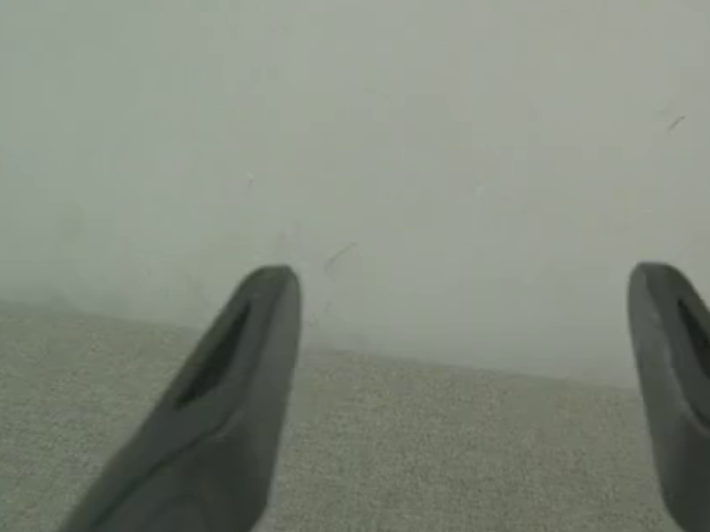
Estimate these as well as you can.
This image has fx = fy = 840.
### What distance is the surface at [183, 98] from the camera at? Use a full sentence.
From the viewpoint of this photo, the surface at [183, 98] is 54.1 cm away.

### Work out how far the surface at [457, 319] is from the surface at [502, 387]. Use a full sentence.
The actual distance between the surface at [457, 319] and the surface at [502, 387] is close to 15.0 cm.

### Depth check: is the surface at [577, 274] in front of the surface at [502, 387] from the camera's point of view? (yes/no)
no

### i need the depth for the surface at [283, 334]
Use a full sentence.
The camera is separated from the surface at [283, 334] by 10.0 cm.

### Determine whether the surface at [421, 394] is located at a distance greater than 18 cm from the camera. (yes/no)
yes

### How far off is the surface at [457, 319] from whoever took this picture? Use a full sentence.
The surface at [457, 319] appears at a camera distance of 57.8 cm.

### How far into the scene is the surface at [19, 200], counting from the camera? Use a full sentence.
The range from the camera to the surface at [19, 200] is 59.3 cm.

